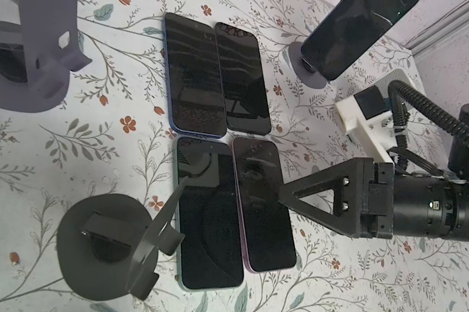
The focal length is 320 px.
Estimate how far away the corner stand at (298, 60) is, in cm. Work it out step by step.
True span ≈ 8.2 cm
Opposite edges: (288, 45), (318, 89)
Span in pixels = √((318 - 288)² + (89 - 45)²) = 53 px
Depth = focal length × true span / span in pixels = 320 × 8.2 / 53 = 49.5 cm
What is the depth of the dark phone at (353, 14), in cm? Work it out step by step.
True span ≈ 7.0 cm
Opposite edges: (340, 1), (378, 38)
Span in pixels = √((378 - 340)² + (38 - 1)²) = 53 px
Depth = focal length × true span / span in pixels = 320 × 7.0 / 53 = 42.3 cm
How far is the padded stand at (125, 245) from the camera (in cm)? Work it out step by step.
True span ≈ 9.8 cm
Opposite edges: (58, 259), (183, 235)
Span in pixels = √((183 - 58)² + (259 - 235)²) = 127 px
Depth = focal length × true span / span in pixels = 320 × 9.8 / 127 = 24.7 cm
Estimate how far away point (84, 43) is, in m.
0.32
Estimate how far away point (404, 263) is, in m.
0.49
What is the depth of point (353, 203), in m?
0.28
